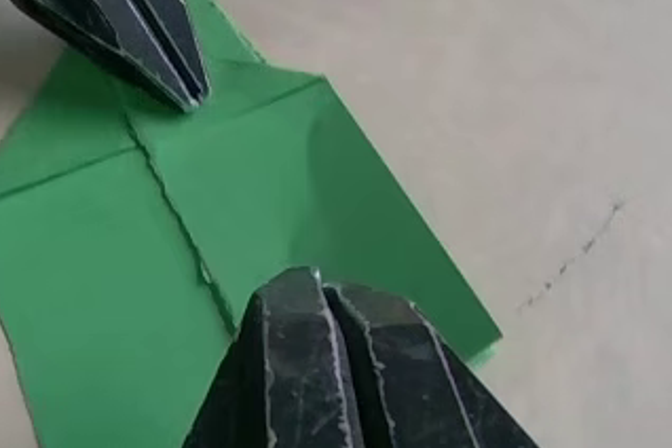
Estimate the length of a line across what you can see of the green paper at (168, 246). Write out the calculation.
Physical span ≈ 7.6 cm
Edge pixels: (8, 341), (361, 133)
Apparent span = √((361 - 8)² + (341 - 133)²) = 410 px
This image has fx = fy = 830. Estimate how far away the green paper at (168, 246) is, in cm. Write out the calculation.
Distance from the camera = focal length × physical span / apparent span = 830 × 7.6 / 410 = 15.4 cm
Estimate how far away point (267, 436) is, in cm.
6.3
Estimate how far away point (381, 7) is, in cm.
18.3
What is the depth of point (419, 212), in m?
0.152
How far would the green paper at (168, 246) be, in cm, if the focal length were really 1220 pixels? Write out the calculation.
Distance from the camera = focal length × physical span / apparent span = 1220 × 7.6 / 410 = 22.6 cm
